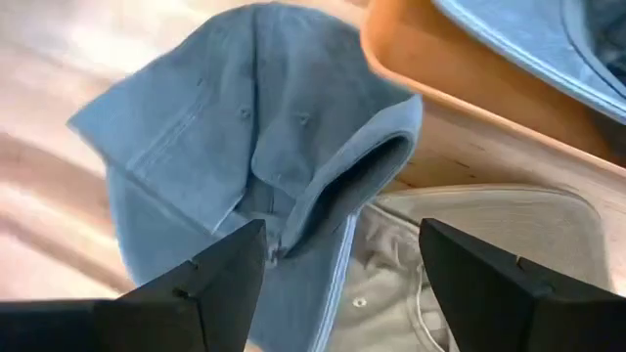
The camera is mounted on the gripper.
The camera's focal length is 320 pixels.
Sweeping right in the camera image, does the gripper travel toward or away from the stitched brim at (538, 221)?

toward

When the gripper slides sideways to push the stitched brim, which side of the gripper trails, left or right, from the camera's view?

left

